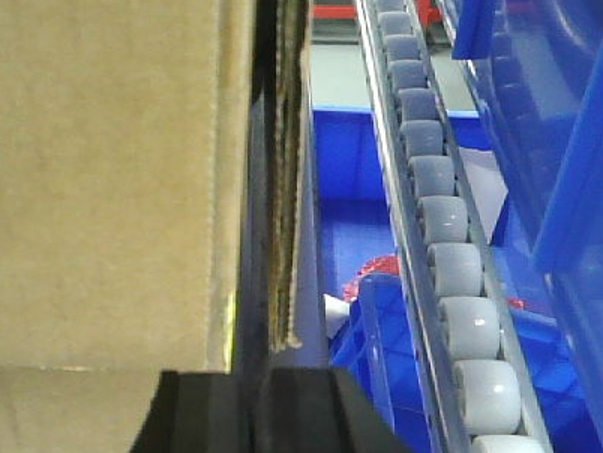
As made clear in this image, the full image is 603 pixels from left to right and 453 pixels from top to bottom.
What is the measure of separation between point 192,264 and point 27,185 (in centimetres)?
3.9

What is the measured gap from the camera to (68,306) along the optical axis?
6.55 inches

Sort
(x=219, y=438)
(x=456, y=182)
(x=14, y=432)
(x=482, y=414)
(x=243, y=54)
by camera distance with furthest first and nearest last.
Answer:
(x=456, y=182) → (x=482, y=414) → (x=14, y=432) → (x=243, y=54) → (x=219, y=438)

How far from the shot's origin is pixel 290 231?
173 mm

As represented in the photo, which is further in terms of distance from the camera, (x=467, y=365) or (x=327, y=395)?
(x=467, y=365)

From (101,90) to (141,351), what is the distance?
6.9 cm

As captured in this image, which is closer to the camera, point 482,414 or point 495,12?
point 482,414

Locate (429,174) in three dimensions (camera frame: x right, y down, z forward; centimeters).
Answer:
(7.6, -3.1, 45.1)

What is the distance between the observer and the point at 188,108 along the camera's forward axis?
13.9 centimetres

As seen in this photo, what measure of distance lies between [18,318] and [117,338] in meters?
0.023

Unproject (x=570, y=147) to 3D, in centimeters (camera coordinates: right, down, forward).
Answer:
(10.9, -3.2, 31.2)

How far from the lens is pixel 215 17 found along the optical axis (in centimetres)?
13.0

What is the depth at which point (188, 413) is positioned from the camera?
95 mm

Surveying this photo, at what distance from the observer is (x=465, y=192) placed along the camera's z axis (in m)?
0.451

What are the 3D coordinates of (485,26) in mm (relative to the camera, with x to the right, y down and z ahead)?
(123, -135, 514)

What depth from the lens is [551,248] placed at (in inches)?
13.87

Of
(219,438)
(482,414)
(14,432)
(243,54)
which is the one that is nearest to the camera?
(219,438)

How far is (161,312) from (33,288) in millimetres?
29

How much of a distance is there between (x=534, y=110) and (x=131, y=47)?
32.4cm

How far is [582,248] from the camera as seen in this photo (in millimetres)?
334

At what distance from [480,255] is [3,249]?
11.53 inches

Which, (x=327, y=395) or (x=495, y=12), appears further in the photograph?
(x=495, y=12)

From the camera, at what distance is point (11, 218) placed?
15.0 centimetres
